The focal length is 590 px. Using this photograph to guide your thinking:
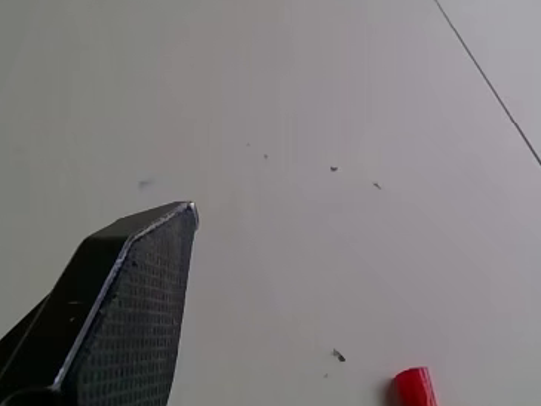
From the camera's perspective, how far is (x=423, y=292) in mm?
234

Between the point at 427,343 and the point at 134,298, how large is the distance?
6.71 inches

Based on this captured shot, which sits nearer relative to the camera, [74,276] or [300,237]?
[74,276]

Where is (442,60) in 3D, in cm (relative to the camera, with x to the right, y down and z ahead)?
(9.7, -8.1, 32.3)

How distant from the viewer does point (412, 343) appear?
0.720 feet

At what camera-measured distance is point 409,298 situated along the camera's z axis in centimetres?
23.1

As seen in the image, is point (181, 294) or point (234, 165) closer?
point (181, 294)

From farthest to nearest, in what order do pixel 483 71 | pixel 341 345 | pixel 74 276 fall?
pixel 483 71 → pixel 341 345 → pixel 74 276

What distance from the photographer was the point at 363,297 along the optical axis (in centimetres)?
22.5

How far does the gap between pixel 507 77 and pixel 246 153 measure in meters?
0.181

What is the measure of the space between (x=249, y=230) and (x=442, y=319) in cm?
8.4

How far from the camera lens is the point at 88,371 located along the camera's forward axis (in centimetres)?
6.3

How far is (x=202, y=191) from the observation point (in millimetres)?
229

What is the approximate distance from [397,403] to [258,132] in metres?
0.123

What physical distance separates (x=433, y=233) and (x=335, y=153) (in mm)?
56

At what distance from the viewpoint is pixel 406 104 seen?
11.62 inches

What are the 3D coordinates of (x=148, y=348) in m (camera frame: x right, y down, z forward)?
(-0.016, 0.020, 0.080)

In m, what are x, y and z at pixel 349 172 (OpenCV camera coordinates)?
(0.035, -0.014, 0.258)

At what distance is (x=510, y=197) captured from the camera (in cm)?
28.2

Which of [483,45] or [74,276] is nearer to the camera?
[74,276]

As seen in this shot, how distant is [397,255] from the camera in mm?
241

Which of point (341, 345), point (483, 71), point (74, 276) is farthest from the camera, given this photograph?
point (483, 71)

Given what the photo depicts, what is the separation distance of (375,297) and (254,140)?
0.083m
